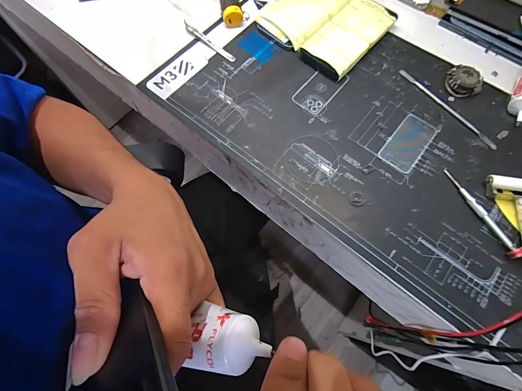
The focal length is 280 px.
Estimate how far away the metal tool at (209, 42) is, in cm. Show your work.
Edge pixels: (184, 23), (234, 61)
Real size parallel to the image plane ≈ 10.0 cm
Size in the image = √((234 - 184)² + (61 - 23)²) = 63 px
Distance from the camera = focal length × real size / size in the image = 280 × 10.0 / 63 = 44.4 cm
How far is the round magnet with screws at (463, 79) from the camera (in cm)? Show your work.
Edge pixels: (444, 81), (482, 81)
Real size parallel to the image plane ≈ 5.6 cm
Size in the image = 482 - 444 = 38 px
Distance from the camera = focal length × real size / size in the image = 280 × 5.6 / 38 = 41.3 cm
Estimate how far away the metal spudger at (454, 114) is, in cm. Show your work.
Edge pixels: (400, 69), (496, 149)
Real size parallel to the image plane ≈ 18.0 cm
Size in the image = √((496 - 400)² + (149 - 69)²) = 125 px
Distance from the camera = focal length × real size / size in the image = 280 × 18.0 / 125 = 40.3 cm
